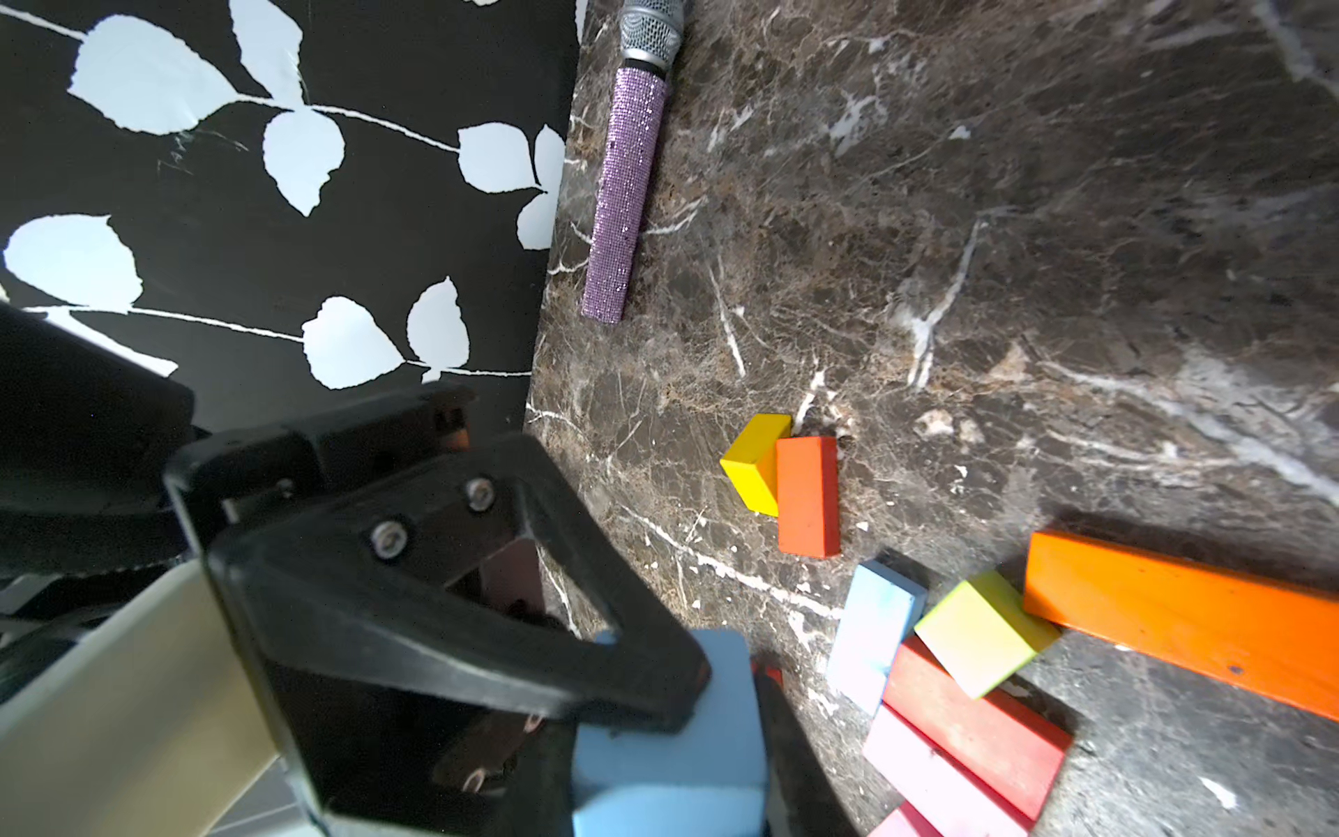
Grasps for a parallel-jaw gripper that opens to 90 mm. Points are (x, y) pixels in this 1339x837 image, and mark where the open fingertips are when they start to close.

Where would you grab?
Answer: [[792, 566], [803, 419]]

